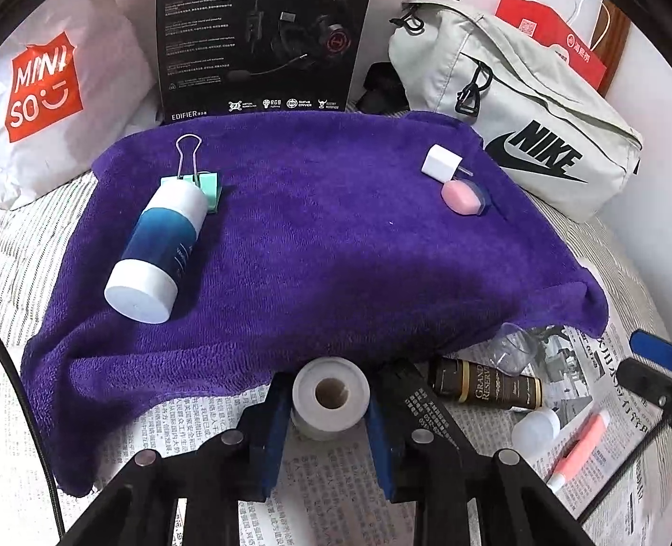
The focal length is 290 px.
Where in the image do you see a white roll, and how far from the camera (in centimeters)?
(331, 393), 10.3 centimeters

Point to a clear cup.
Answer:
(516, 353)

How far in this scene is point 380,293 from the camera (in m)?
0.159

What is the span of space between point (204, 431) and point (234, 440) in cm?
4.9

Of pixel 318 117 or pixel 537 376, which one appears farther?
pixel 318 117

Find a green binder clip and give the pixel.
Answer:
[202,182]

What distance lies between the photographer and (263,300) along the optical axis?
0.144 metres

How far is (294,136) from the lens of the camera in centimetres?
23.0

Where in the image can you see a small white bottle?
(537, 427)

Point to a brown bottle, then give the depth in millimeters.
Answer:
[487,386], 127 millimeters

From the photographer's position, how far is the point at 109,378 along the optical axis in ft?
0.256

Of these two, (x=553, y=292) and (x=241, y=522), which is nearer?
(x=241, y=522)

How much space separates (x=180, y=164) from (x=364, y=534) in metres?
0.249

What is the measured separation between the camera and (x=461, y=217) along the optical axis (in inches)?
8.65

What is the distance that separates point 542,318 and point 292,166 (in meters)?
0.213

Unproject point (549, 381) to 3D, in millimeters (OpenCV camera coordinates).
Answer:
(144, 67, 146)

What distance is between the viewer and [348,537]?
0.084 metres

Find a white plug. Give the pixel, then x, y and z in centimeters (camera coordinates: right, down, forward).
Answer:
(442,163), at (9.3, -9.8, 23.3)

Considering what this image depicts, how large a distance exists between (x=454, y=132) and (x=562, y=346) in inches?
8.85

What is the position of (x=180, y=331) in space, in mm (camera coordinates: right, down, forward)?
(-75, 27, 124)

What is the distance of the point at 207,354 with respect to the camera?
9.2 cm

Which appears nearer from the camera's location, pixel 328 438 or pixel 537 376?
pixel 328 438

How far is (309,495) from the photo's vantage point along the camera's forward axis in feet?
0.311
